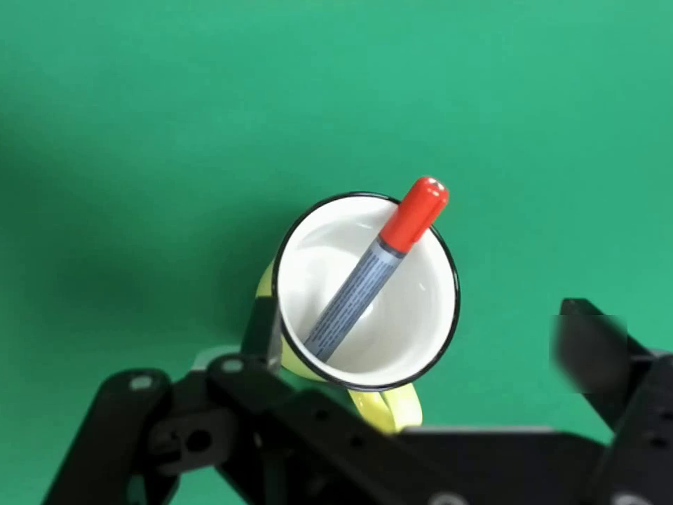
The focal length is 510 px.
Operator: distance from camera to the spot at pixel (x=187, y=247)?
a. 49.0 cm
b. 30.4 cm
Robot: b
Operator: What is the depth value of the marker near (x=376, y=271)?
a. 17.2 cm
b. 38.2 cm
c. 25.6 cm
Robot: c
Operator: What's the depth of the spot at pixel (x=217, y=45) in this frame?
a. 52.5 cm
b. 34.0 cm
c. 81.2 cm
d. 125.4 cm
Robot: b
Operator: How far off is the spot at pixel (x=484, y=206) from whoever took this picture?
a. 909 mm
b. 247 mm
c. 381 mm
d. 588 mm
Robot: c
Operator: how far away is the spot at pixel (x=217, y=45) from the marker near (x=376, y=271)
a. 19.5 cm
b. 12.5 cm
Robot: a
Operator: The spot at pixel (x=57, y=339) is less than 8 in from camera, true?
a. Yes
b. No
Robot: b
